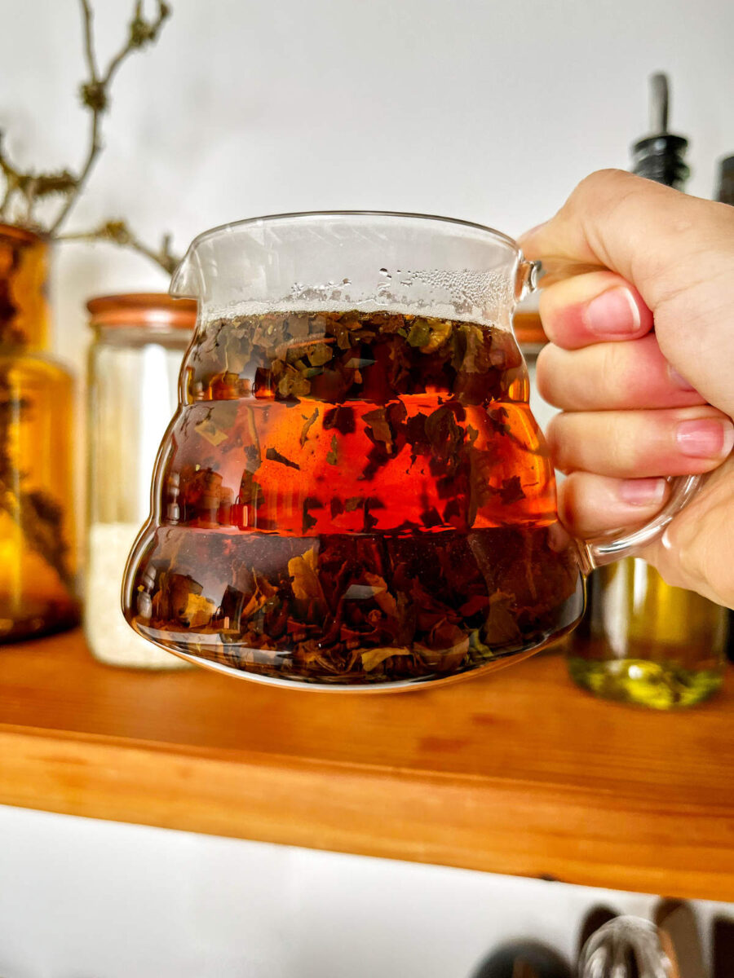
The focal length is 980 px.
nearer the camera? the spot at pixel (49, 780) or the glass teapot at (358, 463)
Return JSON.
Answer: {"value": "glass teapot at (358, 463)"}
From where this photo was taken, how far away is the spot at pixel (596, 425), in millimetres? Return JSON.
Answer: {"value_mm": 297}
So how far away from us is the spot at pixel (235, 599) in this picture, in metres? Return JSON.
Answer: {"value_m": 0.219}
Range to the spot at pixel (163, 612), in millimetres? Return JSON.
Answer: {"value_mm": 229}
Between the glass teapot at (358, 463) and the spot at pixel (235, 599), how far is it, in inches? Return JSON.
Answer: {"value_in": 1.6}
